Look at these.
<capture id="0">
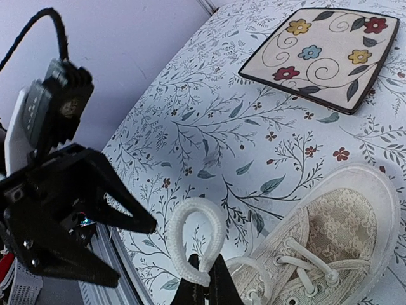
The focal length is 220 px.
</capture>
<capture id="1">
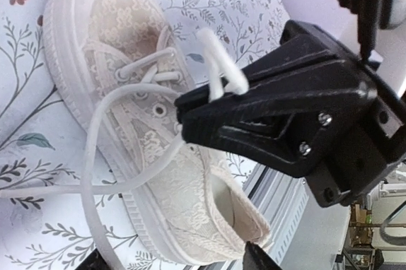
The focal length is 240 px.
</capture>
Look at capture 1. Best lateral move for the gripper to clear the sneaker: right.
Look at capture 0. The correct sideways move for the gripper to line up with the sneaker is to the right.
